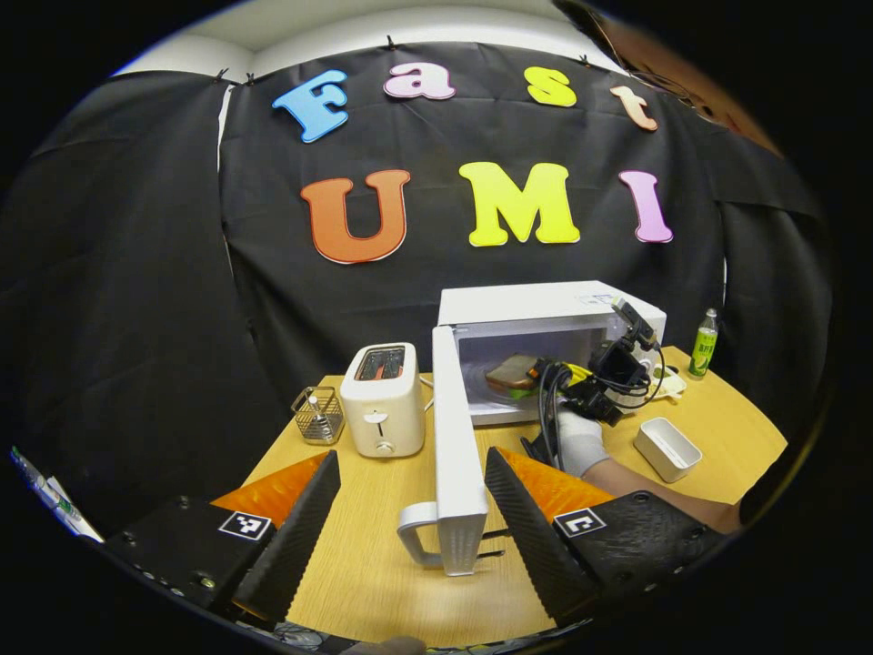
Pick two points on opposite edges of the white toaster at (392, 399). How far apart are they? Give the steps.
Physical span: about 12.2 cm
Opposite edges: (343, 407), (421, 396)
Span in pixels = sqrt((421 - 343)^2 + (407 - 396)^2) = 79 px
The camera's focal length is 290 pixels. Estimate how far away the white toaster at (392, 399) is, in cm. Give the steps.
Distance from the camera = focal length * physical span / span in pixels = 290 * 12.2 / 79 = 44.8 cm
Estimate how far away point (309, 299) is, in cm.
76.8
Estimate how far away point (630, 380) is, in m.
0.311
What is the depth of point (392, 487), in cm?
39.3
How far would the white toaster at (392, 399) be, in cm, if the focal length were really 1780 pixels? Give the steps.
Distance from the camera = focal length * physical span / span in pixels = 1780 * 12.2 / 79 = 274.9 cm
